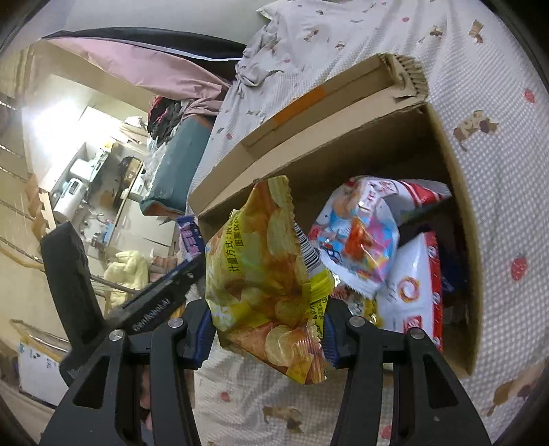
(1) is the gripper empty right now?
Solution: no, it's holding something
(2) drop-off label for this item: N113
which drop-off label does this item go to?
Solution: N113
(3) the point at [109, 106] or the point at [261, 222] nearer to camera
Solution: The point at [261, 222].
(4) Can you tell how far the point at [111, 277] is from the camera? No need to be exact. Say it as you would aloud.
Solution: Seventy inches.
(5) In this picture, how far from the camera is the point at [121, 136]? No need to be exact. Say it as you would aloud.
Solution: Ninety inches.
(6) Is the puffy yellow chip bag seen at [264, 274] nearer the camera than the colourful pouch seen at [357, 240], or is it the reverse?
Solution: The puffy yellow chip bag.
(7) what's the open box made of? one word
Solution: Cardboard
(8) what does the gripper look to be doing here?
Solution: moving a snack bag at the box
